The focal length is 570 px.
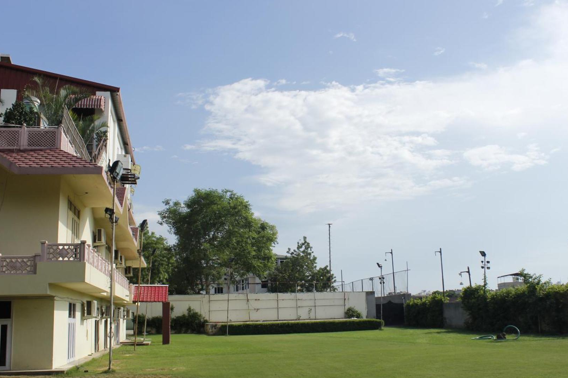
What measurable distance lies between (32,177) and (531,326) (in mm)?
32174

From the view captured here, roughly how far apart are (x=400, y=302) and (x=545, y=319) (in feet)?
77.3

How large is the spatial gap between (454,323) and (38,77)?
3683 centimetres

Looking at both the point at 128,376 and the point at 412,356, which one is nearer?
the point at 128,376

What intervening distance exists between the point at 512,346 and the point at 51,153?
69.0ft

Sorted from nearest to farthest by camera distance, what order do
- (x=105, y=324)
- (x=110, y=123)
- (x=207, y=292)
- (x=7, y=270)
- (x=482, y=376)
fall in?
(x=482, y=376)
(x=7, y=270)
(x=105, y=324)
(x=110, y=123)
(x=207, y=292)

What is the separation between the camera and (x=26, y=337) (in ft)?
59.9

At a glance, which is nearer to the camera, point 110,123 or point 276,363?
point 276,363

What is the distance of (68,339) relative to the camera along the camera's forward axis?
68.5ft

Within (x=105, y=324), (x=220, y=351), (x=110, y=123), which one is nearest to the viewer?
(x=220, y=351)

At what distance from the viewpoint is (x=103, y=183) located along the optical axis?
66.3 feet

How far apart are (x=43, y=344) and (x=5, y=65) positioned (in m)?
26.4

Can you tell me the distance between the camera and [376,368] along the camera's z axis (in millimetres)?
17042

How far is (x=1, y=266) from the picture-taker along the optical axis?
56.3 feet

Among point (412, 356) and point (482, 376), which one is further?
point (412, 356)

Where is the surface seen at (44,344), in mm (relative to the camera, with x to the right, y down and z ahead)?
(-7756, 5035, 18275)

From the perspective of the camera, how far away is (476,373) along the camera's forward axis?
49.3ft

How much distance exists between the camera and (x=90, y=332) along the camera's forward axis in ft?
86.7

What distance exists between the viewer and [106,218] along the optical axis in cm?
2774

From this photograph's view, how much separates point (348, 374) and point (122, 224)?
17.7 metres

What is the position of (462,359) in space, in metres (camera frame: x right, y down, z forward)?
(6.12, 5.87, 19.27)

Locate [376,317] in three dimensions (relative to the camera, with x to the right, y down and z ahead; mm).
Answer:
(9863, 13710, 59918)

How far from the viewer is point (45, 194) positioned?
19.3 metres
